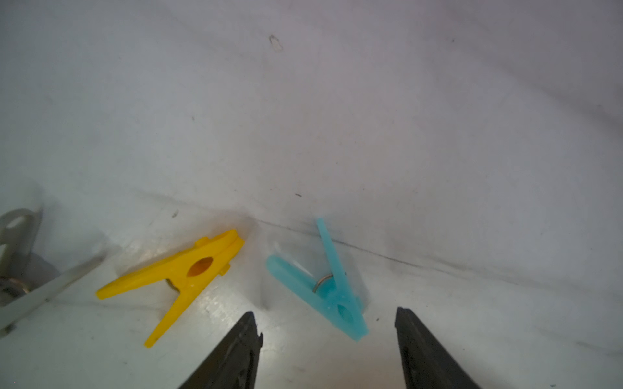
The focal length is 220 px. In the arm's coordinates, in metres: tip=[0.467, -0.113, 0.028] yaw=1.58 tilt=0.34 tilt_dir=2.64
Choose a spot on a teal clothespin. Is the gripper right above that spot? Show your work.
Teal clothespin: pixel (332, 296)
Where the gripper would land: (316, 305)
Gap right in the image ≈ 0.008 m
Gap up in the image ≈ 0.004 m
Image right, in the arm's axes = (cos(yaw), sin(yaw)) = (cos(1.58), sin(1.58)) = (-0.009, 1.000)
Image up, in the arm's axes = (-sin(yaw), cos(yaw)) = (-1.000, -0.009)
Move = gap right * image right + gap up * image up = 0.008 * (-0.009, 1.000) + 0.004 * (-1.000, -0.009) = (-0.004, 0.008) m
Target = tip + move = (0.467, -0.113) + (-0.004, 0.008) = (0.463, -0.105) m
Distance to move = sqrt((-0.004)^2 + 0.008^2) = 0.009 m
Lined up (within 0.02 m)? 0.009 < 0.02, so yes
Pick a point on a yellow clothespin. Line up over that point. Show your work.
Yellow clothespin: pixel (189, 273)
Where the gripper would land: (316, 305)
Gap right in the image ≈ -0.053 m
Gap up in the image ≈ 0.021 m
Image right, in the arm's axes = (cos(yaw), sin(yaw)) = (cos(1.58), sin(1.58)) = (-0.009, 1.000)
Image up, in the arm's axes = (-sin(yaw), cos(yaw)) = (-1.000, -0.009)
Move = gap right * image right + gap up * image up = -0.053 * (-0.009, 1.000) + 0.021 * (-1.000, -0.009) = (-0.021, -0.053) m
Target = tip + move = (0.467, -0.113) + (-0.021, -0.053) = (0.446, -0.166) m
Distance to move = sqrt((-0.021)^2 + (-0.053)^2) = 0.057 m
Lined up before the move (within 0.02 m)? 0.057 >= 0.02, so no
